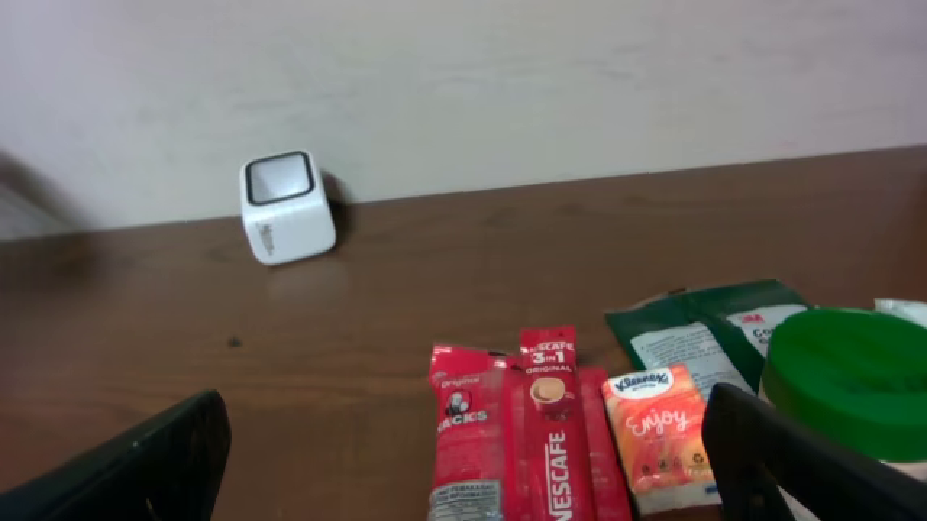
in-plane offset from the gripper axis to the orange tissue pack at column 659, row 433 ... 0.103 metres right and 0.112 metres down.
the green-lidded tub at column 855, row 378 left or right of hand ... Right.
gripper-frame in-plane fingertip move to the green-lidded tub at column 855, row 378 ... 0.162 metres right and 0.053 metres down.
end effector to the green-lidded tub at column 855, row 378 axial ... 0.082 metres.
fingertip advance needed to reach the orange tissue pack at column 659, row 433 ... 0.111 metres.
